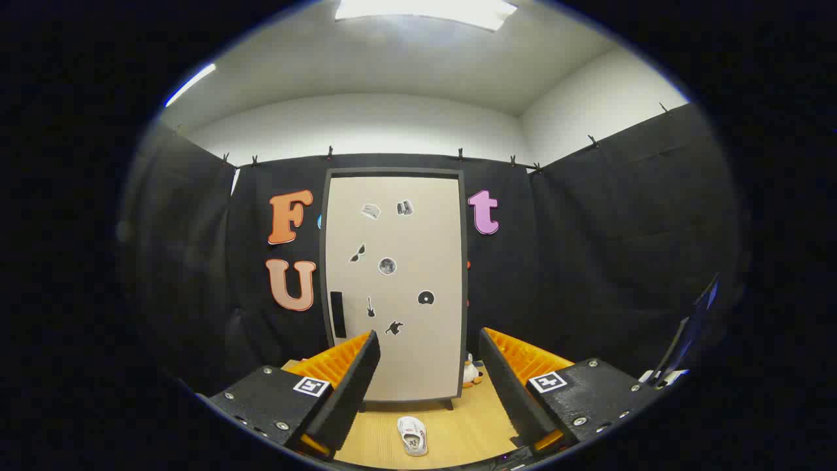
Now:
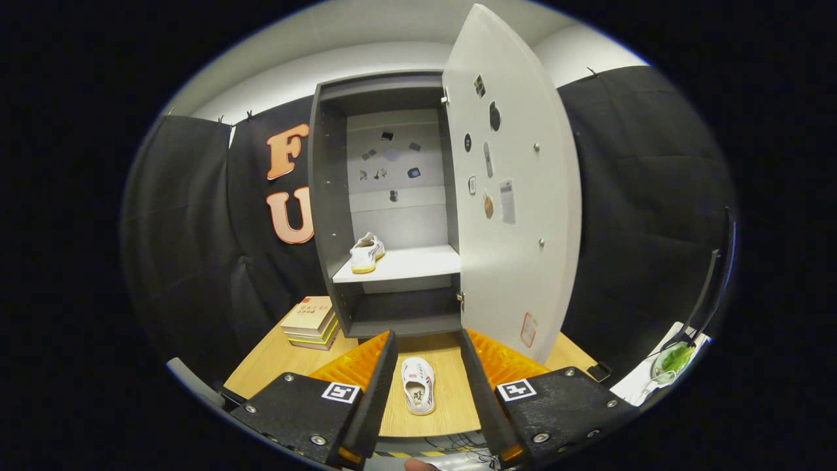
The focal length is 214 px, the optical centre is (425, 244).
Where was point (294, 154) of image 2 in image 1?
[296, 223]
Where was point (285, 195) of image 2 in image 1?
[285, 264]
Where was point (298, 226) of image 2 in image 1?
[296, 295]
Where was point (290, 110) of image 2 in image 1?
[294, 168]
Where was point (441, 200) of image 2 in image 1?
hidden
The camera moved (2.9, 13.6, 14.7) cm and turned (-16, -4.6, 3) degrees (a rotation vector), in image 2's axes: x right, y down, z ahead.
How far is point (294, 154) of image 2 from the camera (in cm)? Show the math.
In image 1: (296, 223)
Lens distortion: too large to triangulate
Depth by eye ≈ 79.5 cm
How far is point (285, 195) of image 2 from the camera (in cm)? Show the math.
In image 1: (285, 264)
Lens distortion: too large to triangulate
Depth by eye ≈ 83.0 cm
